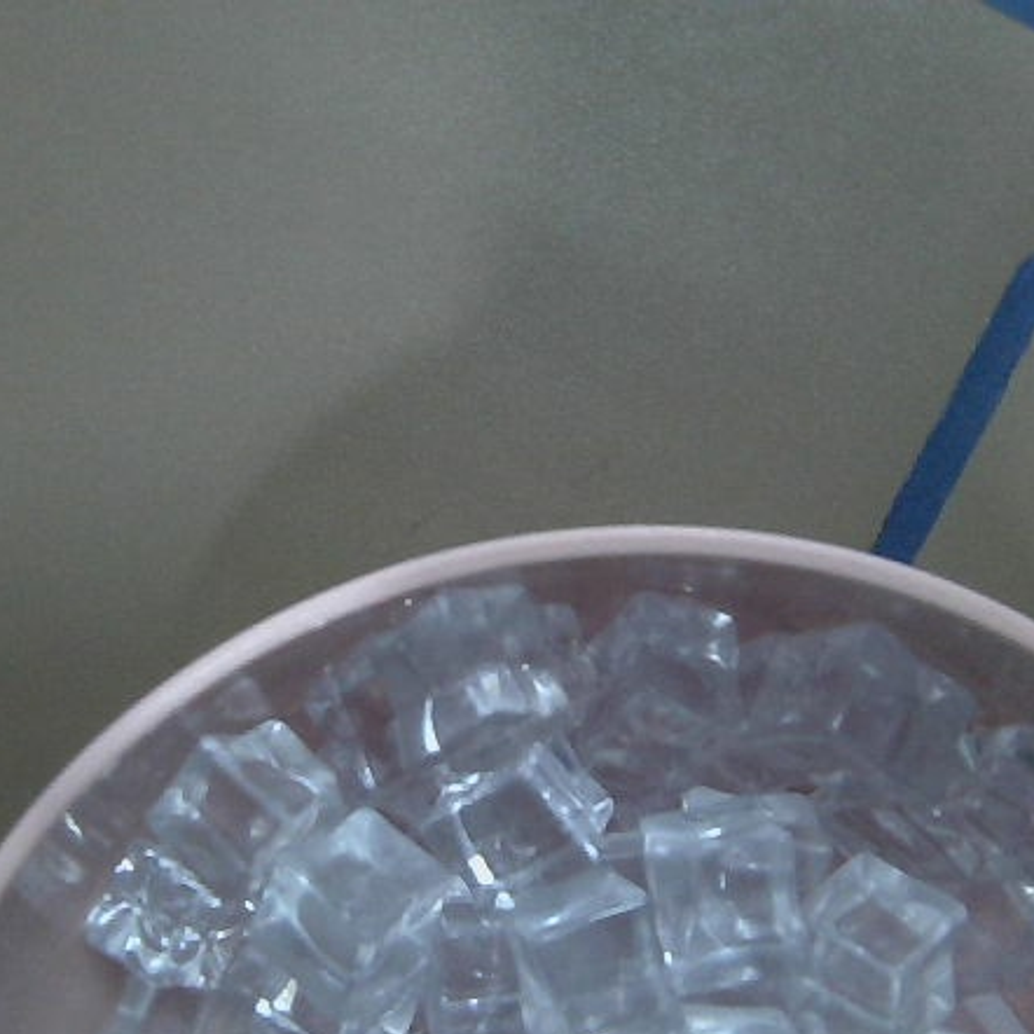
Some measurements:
Tell me if the ice @ (x=724, y=887) would slide into a 2 inches opening without touching the sides.
[A] No [B] Yes
Answer: B
What's the distance to the ice @ (x=724, y=887) from the camera position?
[A] 14 inches [B] 27 inches [C] 4 inches [D] 7 inches
Answer: D
